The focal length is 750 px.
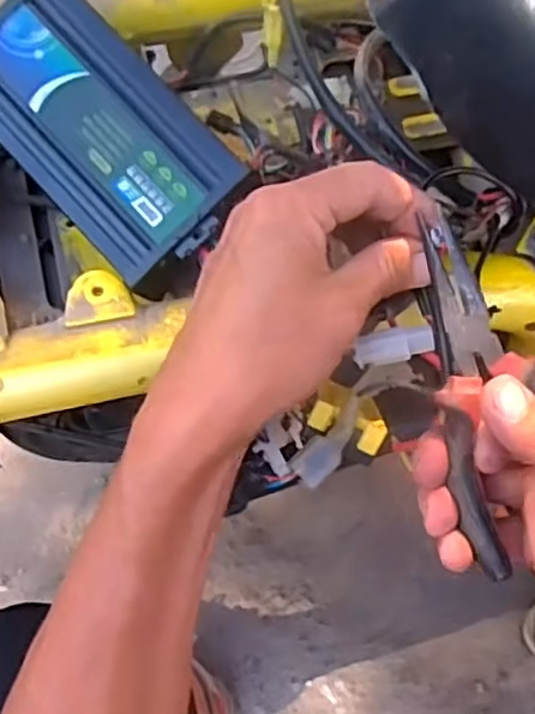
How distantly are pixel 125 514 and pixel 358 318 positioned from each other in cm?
12.2

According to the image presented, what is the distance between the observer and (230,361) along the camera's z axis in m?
0.30

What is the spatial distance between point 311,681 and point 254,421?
0.64 metres

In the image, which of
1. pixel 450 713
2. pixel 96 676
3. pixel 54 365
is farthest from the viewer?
pixel 450 713

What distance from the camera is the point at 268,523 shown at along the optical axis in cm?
90.9

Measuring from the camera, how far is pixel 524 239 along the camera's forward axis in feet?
1.45

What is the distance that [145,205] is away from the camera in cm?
38.3

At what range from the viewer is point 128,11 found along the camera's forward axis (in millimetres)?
459

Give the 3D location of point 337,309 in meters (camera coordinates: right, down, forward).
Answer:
(0.028, -0.019, 0.306)

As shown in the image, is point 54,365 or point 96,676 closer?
point 96,676

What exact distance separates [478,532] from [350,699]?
60.2 cm

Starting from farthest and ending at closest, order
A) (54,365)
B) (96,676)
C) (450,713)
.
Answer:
(450,713), (54,365), (96,676)

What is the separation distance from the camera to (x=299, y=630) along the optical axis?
863 mm

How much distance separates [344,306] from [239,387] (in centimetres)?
5.4

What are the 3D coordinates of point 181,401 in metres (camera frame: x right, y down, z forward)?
(-0.034, 0.018, 0.301)

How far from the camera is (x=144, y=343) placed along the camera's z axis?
381 mm

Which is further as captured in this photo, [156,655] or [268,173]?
[268,173]

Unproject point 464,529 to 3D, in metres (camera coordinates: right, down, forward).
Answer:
(0.084, 0.074, 0.316)

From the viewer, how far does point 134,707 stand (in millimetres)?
305

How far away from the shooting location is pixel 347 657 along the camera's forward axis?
85.2 centimetres

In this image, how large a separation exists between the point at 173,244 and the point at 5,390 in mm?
110

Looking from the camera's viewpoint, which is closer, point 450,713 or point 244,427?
point 244,427
